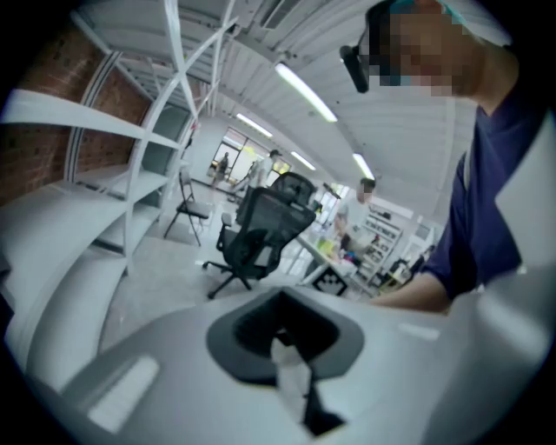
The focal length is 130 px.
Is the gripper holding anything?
No object can be clearly seen in its grip, though a blurry pale and dark part shows at the bottom of the view.
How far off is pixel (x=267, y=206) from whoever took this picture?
0.75 metres
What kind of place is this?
It looks like an indoor workshop or lab-style office with shelving and bright ceiling lights.
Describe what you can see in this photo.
A wide fisheye view shows a bright room with white shelves against a brick wall on the left, and office seating in the middle. A person in a dark blue shirt with a device strapped to their head is close by on the right. Other people are standing further back near cluttered tables.
